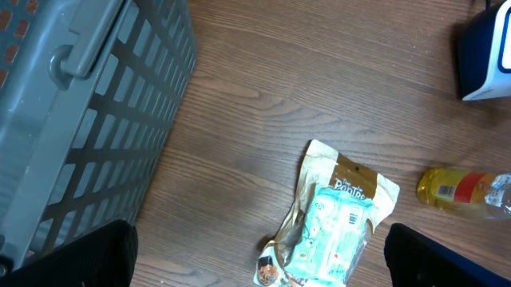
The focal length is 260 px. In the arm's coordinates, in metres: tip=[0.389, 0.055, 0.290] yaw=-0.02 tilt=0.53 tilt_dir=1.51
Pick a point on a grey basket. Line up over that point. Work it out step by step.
Grey basket: pixel (56, 136)
Where the gripper would land: (249, 181)
Error right in the image ≈ -0.106 m
Error up in the image ≈ 0.039 m
Image right, in the arm's axes = (cos(yaw), sin(yaw)) = (cos(-0.02), sin(-0.02)) = (1.000, -0.020)
Image up, in the arm's axes = (-sin(yaw), cos(yaw)) = (0.020, 1.000)
Move = error right × image right + error up × image up = -0.106 × (1.000, -0.020) + 0.039 × (0.020, 1.000) = (-0.105, 0.041) m
Target = tip + move = (0.389, 0.055) + (-0.105, 0.041) = (0.284, 0.096) m
Length of the move = √((-0.105)² + 0.041²) = 0.113 m
Lined up already (within 0.02 m)? 0.113 ≥ 0.02, so no
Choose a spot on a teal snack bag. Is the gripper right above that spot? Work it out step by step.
Teal snack bag: pixel (346, 195)
Where the gripper would land: (249, 181)
Error right in the image ≈ 0.131 m
Error up in the image ≈ -0.014 m
Image right, in the arm's axes = (cos(yaw), sin(yaw)) = (cos(-0.02), sin(-0.02)) = (1.000, -0.020)
Image up, in the arm's axes = (-sin(yaw), cos(yaw)) = (0.020, 1.000)
Move = error right × image right + error up × image up = 0.131 × (1.000, -0.020) + (-0.014) × (0.020, 1.000) = (0.131, -0.017) m
Target = tip + move = (0.389, 0.055) + (0.131, -0.017) = (0.520, 0.038) m
Length of the move = √(0.131² + (-0.017)²) = 0.132 m
Lined up (within 0.02 m)? 0.132 ≥ 0.02, so no
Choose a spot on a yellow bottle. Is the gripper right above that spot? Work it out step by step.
Yellow bottle: pixel (469, 194)
Where the gripper would land: (249, 181)
Error right in the image ≈ 0.263 m
Error up in the image ≈ -0.007 m
Image right, in the arm's axes = (cos(yaw), sin(yaw)) = (cos(-0.02), sin(-0.02)) = (1.000, -0.020)
Image up, in the arm's axes = (-sin(yaw), cos(yaw)) = (0.020, 1.000)
Move = error right × image right + error up × image up = 0.263 × (1.000, -0.020) + (-0.007) × (0.020, 1.000) = (0.263, -0.012) m
Target = tip + move = (0.389, 0.055) + (0.263, -0.012) = (0.652, 0.043) m
Length of the move = √(0.263² + (-0.012)²) = 0.263 m
Lined up (within 0.02 m)? 0.263 ≥ 0.02, so no
